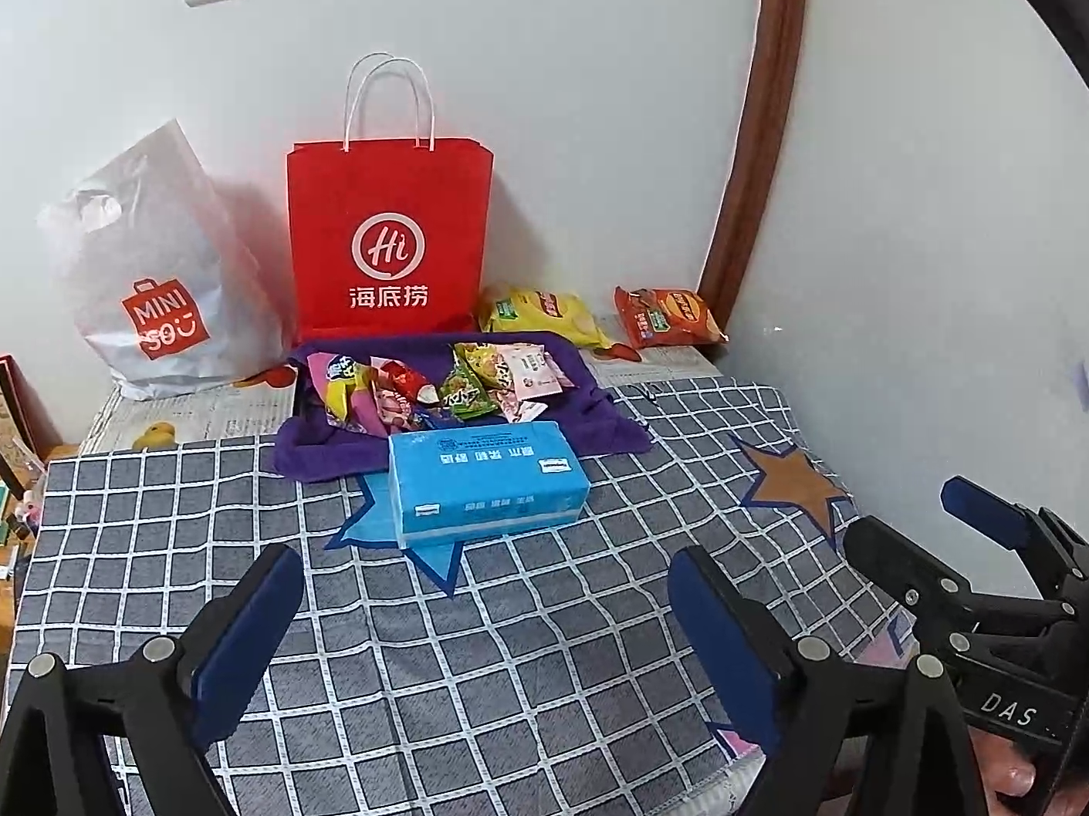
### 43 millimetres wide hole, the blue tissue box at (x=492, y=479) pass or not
nope

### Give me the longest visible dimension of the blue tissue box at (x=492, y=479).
My estimate is 156 millimetres.

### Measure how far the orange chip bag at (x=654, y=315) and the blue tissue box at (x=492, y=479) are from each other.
Estimated: 484 millimetres.

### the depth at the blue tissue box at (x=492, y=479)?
370 millimetres from the camera.

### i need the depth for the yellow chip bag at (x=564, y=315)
About 672 millimetres from the camera.

